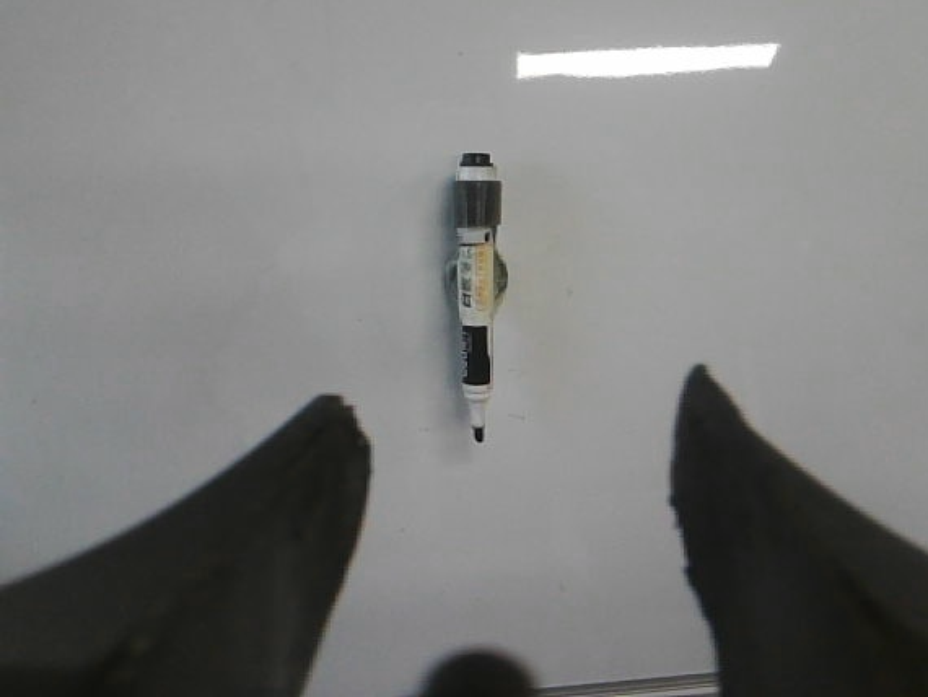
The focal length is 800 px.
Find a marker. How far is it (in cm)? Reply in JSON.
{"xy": [479, 188], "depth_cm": 35.9}
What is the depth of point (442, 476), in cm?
41.2
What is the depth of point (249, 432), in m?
0.400
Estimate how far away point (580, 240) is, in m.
0.394
